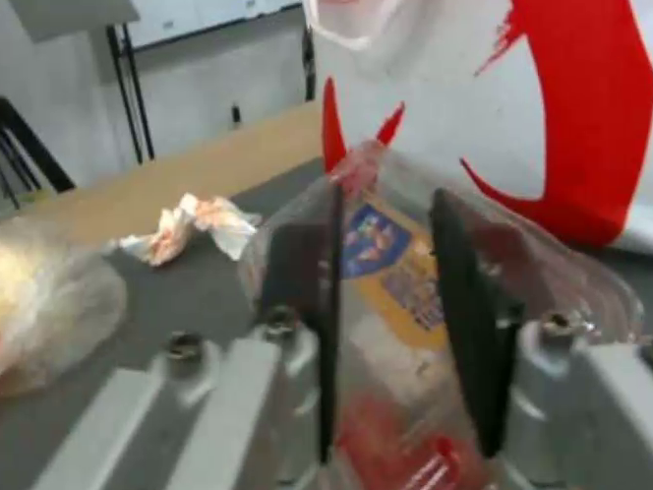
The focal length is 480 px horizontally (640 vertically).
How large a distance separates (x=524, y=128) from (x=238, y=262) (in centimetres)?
20.9

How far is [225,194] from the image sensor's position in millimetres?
507

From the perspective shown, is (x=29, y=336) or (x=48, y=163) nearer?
(x=29, y=336)

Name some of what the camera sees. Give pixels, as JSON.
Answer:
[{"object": "tray", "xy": [388, 266]}]

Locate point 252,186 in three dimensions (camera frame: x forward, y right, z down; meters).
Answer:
(0.513, -0.078, -0.047)

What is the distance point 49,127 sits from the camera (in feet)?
8.271

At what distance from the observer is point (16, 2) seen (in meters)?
1.640

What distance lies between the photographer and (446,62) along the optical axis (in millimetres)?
274

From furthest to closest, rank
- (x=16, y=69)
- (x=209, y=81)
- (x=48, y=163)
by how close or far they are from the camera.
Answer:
(x=209, y=81)
(x=16, y=69)
(x=48, y=163)

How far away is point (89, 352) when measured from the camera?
29.3 cm

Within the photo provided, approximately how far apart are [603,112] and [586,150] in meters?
0.017

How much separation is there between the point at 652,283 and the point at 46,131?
282.7cm

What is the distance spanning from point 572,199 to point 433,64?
0.324 feet

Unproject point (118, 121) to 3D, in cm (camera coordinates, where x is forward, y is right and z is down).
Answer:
(271.3, -116.1, -51.9)

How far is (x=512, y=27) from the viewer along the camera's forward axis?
0.242 m

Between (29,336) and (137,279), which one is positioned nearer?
(29,336)

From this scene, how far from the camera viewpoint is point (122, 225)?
0.492 meters

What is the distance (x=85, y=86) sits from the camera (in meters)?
2.584
